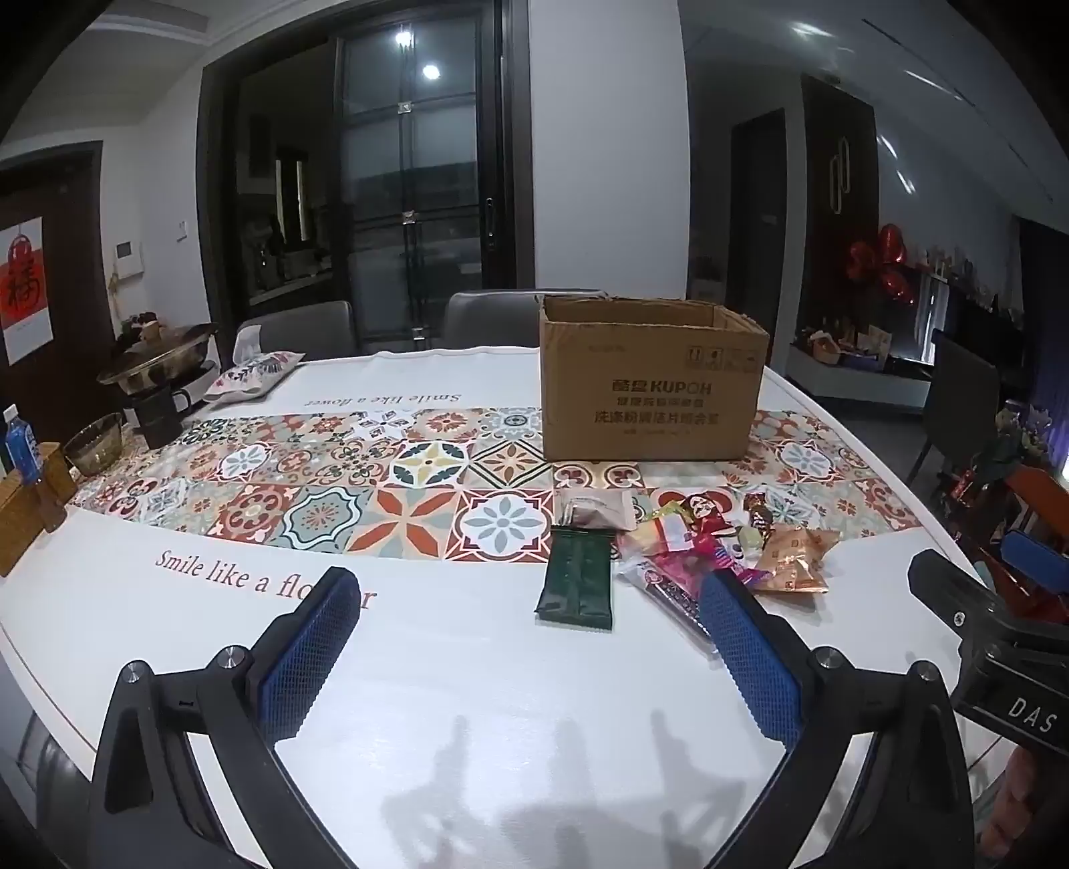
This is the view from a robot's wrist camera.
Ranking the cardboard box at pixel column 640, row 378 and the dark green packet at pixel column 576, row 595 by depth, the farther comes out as the cardboard box.
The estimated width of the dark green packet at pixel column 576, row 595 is 5 centimetres.
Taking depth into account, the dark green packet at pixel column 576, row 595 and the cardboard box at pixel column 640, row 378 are 21 centimetres apart.
